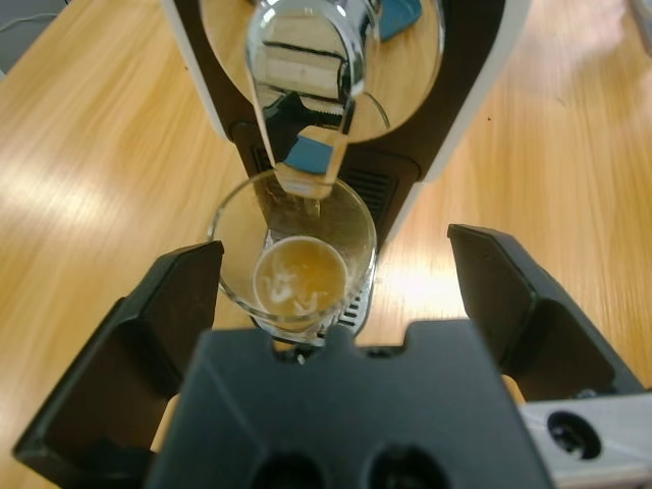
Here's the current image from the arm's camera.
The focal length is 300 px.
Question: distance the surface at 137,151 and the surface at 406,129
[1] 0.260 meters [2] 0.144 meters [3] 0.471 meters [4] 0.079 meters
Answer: [1] 0.260 meters

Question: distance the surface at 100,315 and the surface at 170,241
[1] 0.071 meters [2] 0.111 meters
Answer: [1] 0.071 meters

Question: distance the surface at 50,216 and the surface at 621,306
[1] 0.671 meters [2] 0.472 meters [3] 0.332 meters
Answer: [2] 0.472 meters

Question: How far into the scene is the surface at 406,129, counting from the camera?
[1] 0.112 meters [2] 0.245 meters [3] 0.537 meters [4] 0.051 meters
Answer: [1] 0.112 meters

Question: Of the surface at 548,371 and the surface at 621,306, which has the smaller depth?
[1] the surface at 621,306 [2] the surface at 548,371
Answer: [2] the surface at 548,371

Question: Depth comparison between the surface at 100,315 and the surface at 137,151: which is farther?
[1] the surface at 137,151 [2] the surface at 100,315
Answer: [1] the surface at 137,151

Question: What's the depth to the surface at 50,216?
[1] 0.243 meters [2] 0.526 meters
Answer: [1] 0.243 meters

